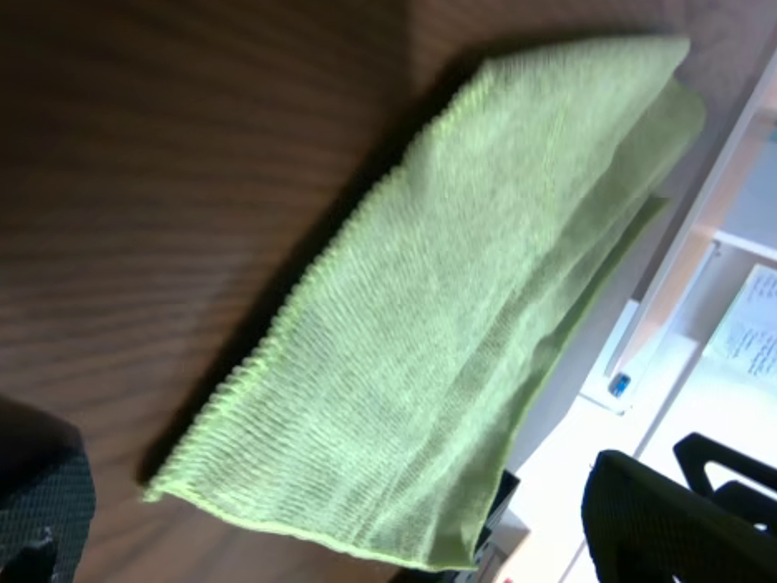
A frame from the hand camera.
How far ahead of the fingertips is the cloth @ x=341, y=450, measured along the gripper's pointing direction? Answer in centimeters.
=> 7.0 cm
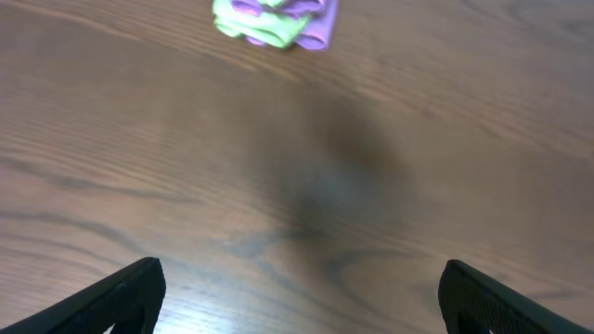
How far ahead of the fingertips is the cloth @ x=275, y=29, measured along the gripper's pointing direction? Answer in centimeters.
=> 34.0 cm
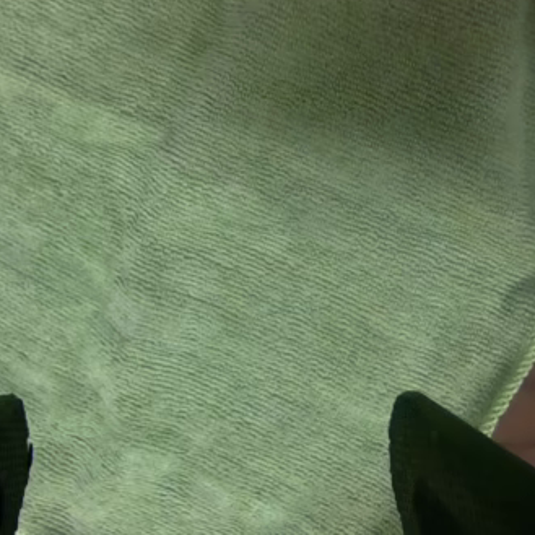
How far ahead of the fingertips is the cloth @ x=179, y=192, measured along the gripper's pointing direction? Answer in centimeters.
=> 11.1 cm
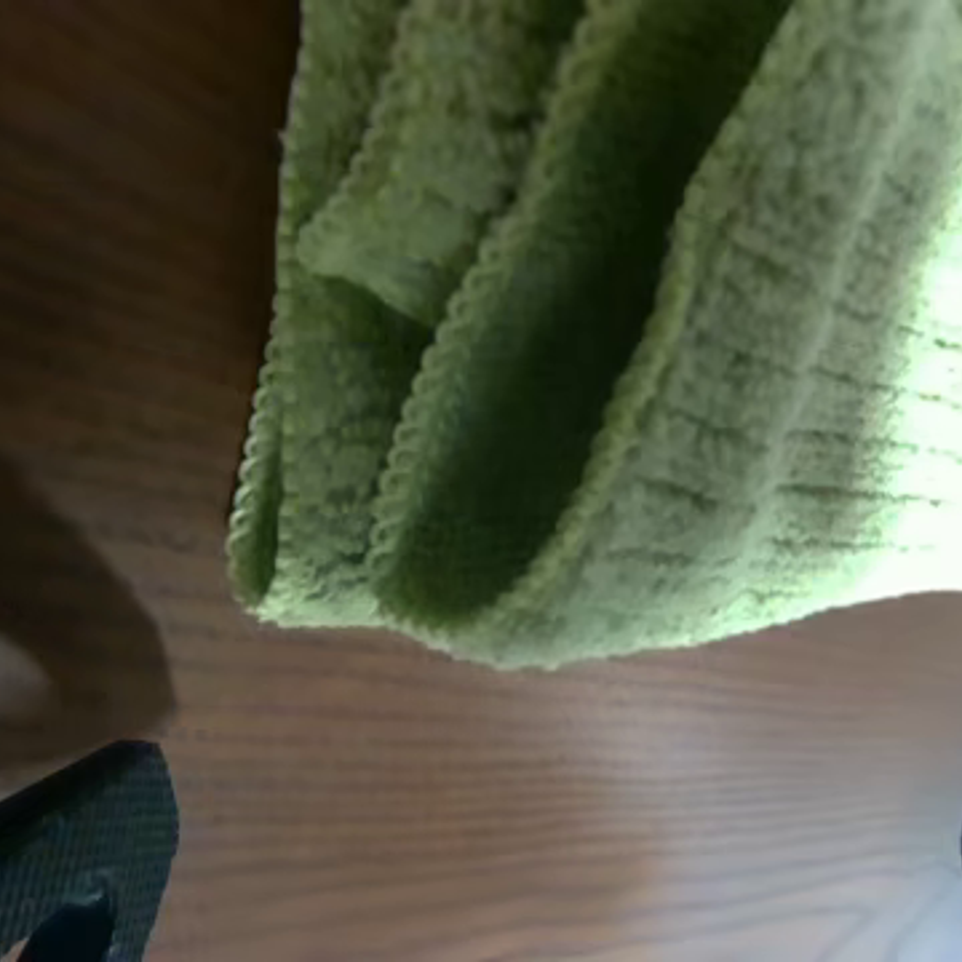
How far ahead of the fingertips is the cloth @ x=706, y=239, measured along the gripper's pointing direction? Answer in centimeters.
=> 0.6 cm
